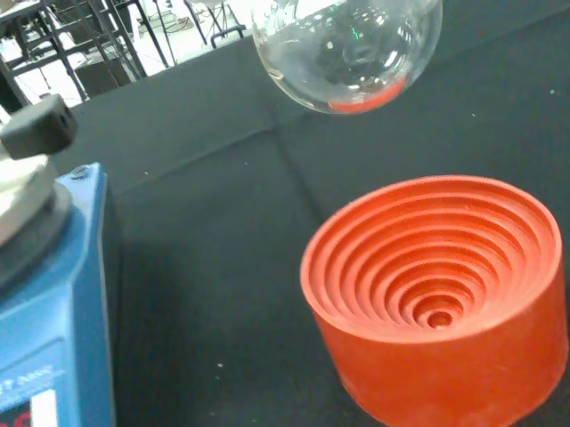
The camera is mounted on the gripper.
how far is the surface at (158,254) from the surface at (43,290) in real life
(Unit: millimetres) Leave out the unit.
114
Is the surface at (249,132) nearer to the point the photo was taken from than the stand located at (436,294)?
No
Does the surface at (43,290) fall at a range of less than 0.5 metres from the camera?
Yes
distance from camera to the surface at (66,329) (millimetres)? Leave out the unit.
222
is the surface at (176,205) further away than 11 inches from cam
Yes
